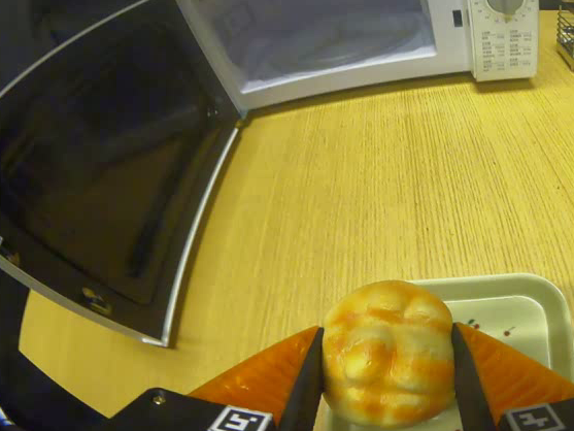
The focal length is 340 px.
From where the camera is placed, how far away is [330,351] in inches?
4.93

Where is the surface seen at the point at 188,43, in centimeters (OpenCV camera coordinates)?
(-13.5, -22.3, 34.3)

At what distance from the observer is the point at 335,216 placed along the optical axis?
0.959 ft

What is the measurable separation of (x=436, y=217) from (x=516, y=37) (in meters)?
0.233

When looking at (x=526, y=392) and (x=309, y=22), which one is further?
(x=309, y=22)

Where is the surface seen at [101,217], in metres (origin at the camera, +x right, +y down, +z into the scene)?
(-0.161, 0.004, 0.256)

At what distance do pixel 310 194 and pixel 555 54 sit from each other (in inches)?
15.44

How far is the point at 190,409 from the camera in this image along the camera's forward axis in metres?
0.077

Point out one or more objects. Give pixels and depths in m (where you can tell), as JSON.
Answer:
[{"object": "bread roll", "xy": [389, 352], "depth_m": 0.112}, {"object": "wooden table", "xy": [493, 155], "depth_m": 0.253}, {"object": "microwave door", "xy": [92, 175]}, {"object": "pale tray", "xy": [545, 309], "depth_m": 0.162}]

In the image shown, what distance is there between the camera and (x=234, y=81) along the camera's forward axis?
408 millimetres

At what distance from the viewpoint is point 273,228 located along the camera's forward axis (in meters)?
0.318

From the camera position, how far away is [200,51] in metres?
0.358

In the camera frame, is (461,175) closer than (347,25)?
Yes

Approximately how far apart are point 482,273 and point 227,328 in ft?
0.705

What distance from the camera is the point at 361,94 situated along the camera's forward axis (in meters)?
0.382

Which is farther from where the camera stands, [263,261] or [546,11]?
[546,11]

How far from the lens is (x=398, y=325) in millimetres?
122

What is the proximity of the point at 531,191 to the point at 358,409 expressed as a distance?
227mm
